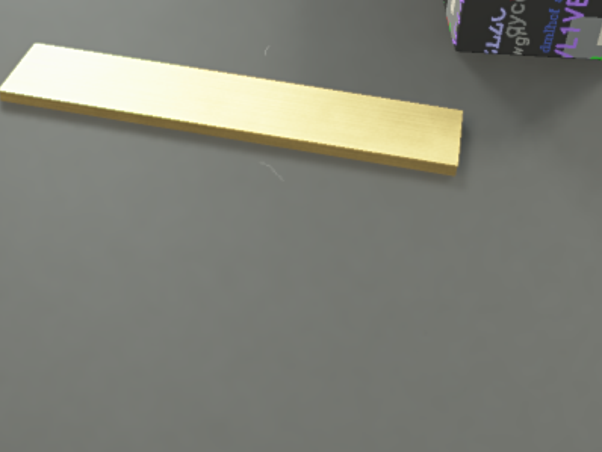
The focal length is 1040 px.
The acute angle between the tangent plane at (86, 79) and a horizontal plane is 0°.
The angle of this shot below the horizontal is 40°.
